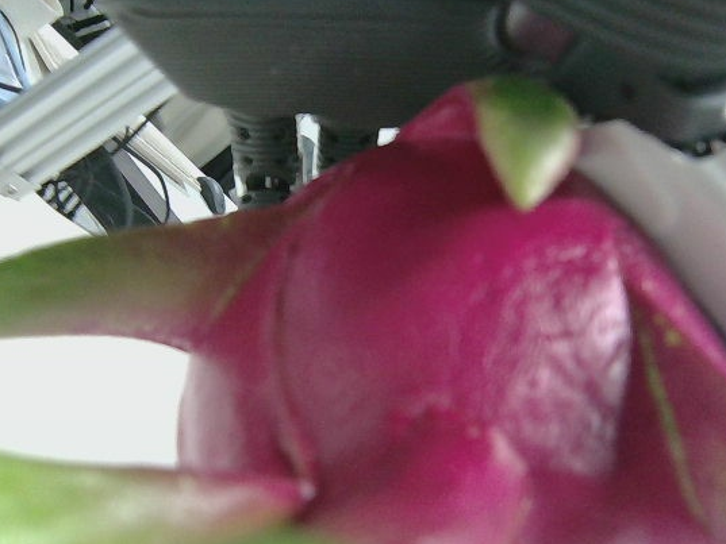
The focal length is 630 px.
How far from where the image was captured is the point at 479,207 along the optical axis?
0.270 feet

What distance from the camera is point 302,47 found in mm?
86

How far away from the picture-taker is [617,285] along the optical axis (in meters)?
0.078

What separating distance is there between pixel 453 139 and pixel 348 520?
0.173 ft

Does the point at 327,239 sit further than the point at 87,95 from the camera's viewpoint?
No

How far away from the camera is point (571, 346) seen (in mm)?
76

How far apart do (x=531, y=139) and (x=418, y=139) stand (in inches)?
0.76

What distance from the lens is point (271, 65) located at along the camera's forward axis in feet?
0.297

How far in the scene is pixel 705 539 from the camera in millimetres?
77

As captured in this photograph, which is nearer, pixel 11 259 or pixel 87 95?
pixel 11 259

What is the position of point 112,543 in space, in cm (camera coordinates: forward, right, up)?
(6.4, -2.6, -2.8)

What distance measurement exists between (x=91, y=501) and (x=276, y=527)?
2.1 cm

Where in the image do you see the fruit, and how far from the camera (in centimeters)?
[465,373], 7.5 centimeters

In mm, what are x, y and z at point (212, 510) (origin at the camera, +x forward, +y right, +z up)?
(70, -17, -27)

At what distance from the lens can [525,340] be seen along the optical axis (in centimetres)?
7.5

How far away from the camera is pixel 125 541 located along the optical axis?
0.211 ft

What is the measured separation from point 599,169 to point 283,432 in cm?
5.3
